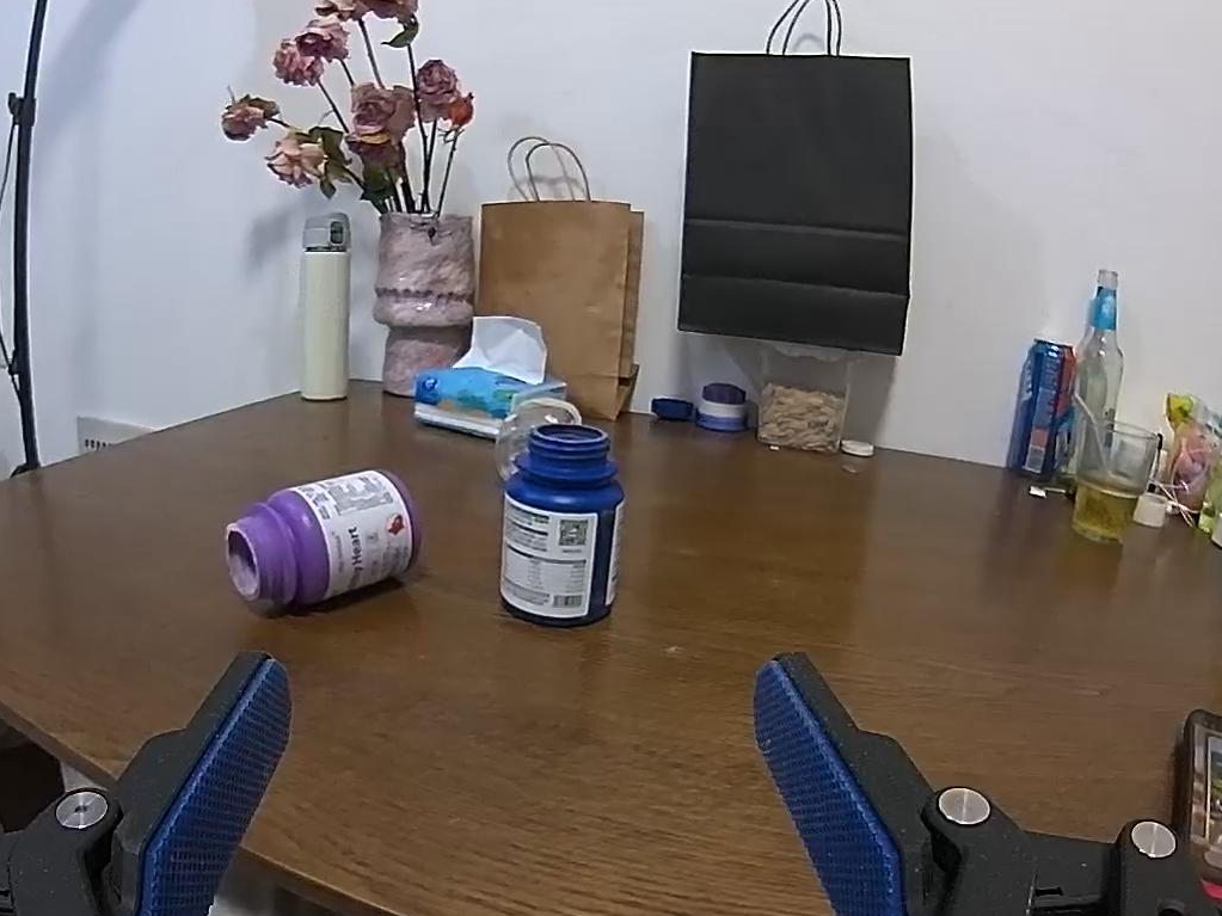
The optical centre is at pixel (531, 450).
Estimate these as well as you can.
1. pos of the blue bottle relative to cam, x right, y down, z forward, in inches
(0.7, 1.3, 14.4)
